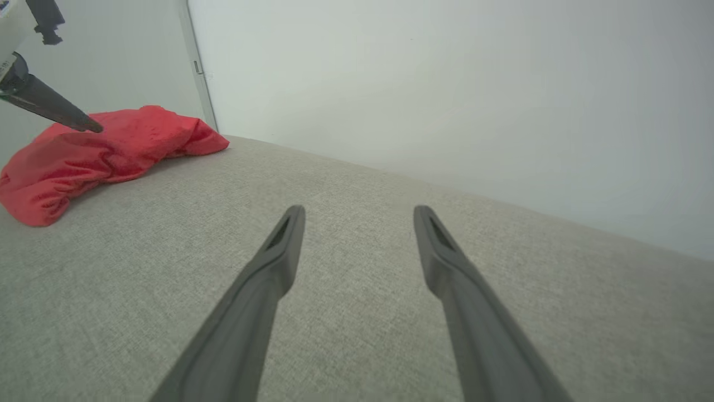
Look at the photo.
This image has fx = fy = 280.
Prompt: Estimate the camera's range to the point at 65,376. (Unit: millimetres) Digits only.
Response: 127

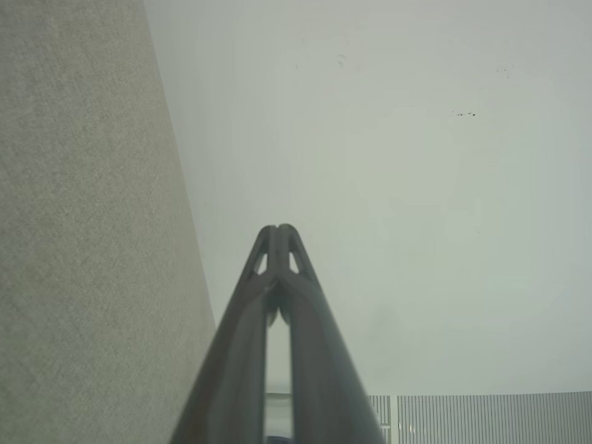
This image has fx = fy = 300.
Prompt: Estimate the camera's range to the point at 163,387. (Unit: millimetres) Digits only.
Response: 298

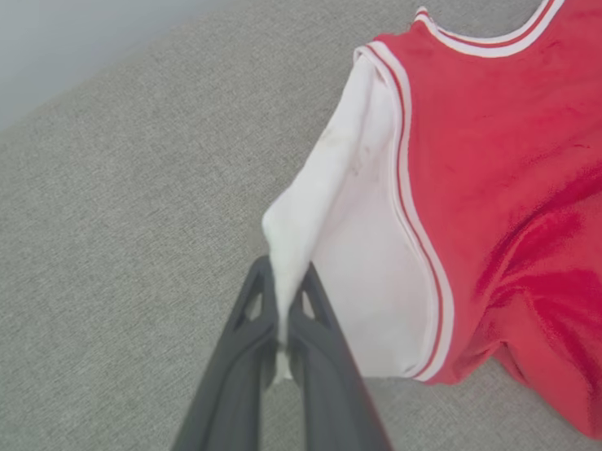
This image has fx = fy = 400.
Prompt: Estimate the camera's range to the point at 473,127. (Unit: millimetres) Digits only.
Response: 253

